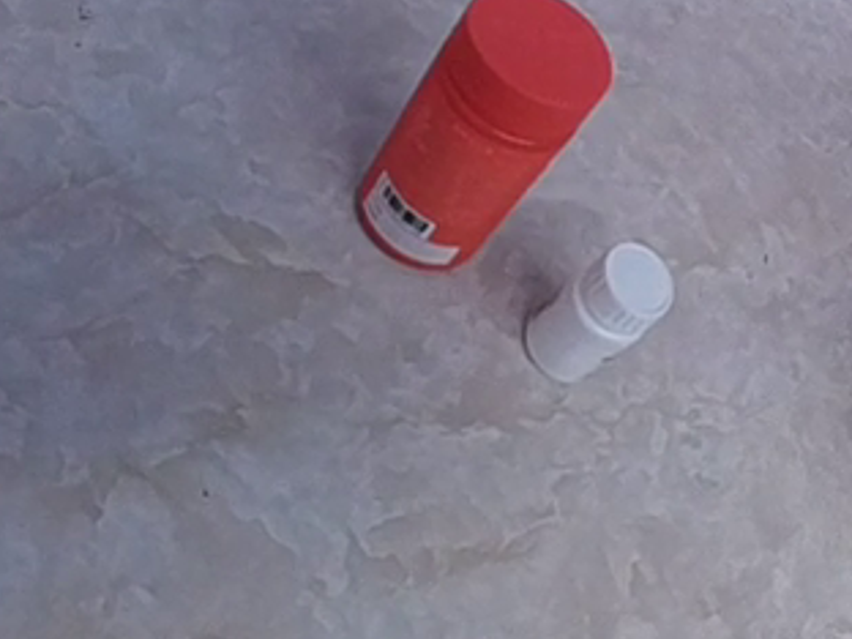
Suppose a fan blew on the small white-capped bottle at pixel (621, 296) from the side that faces the centre of the picture. Which way would it get pushed, left or right? right
Pushing the small white-capped bottle at pixel (621, 296) leftward: does that bring it nearer the image centre? yes
